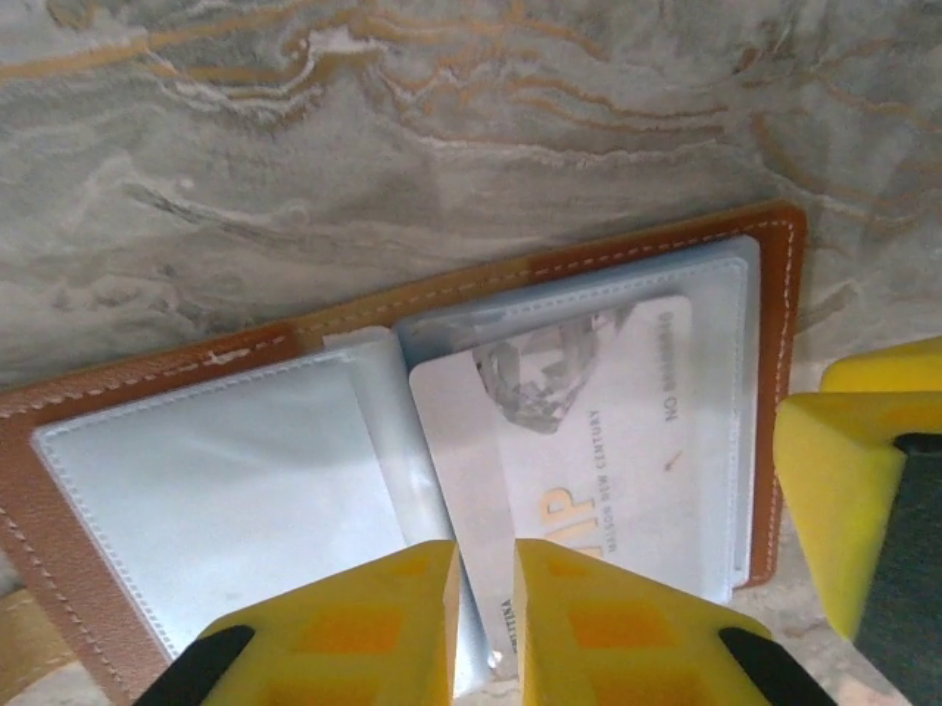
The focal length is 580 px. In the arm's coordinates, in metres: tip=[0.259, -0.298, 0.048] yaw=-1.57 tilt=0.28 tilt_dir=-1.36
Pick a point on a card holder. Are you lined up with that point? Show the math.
Card holder: at (44, 536)
Spot straight below the gripper: (454, 487)
Offset right in the image ≈ -0.073 m
Offset up in the image ≈ 0.000 m
Image right, in the arm's axes = (cos(yaw), sin(yaw)) = (cos(-1.57), sin(-1.57)) = (0.001, -1.000)
Image up, in the arm's axes = (-sin(yaw), cos(yaw)) = (1.000, 0.001)
Move = offset right × image right + offset up × image up = -0.073 × (0.001, -1.000) + 0.000 × (1.000, 0.001) = (0.000, 0.073) m
New position = tip + move = (0.259, -0.298) + (0.000, 0.073) = (0.259, -0.225) m
Distance to move = √(0.000² + 0.073²) = 0.073 m
Lined up (within 0.02 m)? 0.073 ≥ 0.02, so no
